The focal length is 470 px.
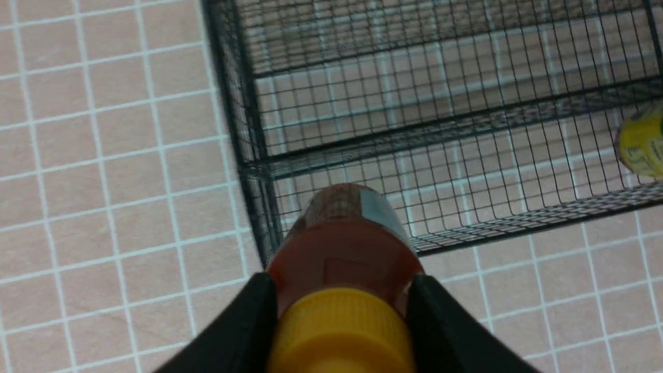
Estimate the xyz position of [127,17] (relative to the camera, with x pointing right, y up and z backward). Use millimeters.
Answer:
(-170, 144, -386)

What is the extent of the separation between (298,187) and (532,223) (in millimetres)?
182

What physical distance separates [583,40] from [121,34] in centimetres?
39.1

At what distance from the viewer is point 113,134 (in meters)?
0.381

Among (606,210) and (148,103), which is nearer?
(606,210)

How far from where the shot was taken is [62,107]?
37.9 cm

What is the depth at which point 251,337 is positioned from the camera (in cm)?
8.7

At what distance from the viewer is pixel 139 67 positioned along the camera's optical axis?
1.262 ft

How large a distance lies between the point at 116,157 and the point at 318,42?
0.190 meters

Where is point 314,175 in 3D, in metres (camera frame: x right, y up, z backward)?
(-0.016, 0.014, -0.388)

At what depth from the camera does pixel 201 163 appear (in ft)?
1.263

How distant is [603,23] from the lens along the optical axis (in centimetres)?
41.1

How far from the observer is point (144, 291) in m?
0.378

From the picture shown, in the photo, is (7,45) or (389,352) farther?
(7,45)

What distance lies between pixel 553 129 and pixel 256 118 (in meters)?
0.252

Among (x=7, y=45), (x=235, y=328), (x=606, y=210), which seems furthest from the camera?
(x=7, y=45)

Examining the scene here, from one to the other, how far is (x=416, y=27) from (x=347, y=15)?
60mm

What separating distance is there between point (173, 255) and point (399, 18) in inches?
10.74

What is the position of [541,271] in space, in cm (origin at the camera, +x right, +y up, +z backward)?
(17.6, -6.8, -40.0)

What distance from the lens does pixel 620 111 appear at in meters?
0.407

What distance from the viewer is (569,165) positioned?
403 millimetres

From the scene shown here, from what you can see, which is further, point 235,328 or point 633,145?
point 633,145

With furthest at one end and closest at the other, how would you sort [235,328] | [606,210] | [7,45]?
1. [7,45]
2. [606,210]
3. [235,328]
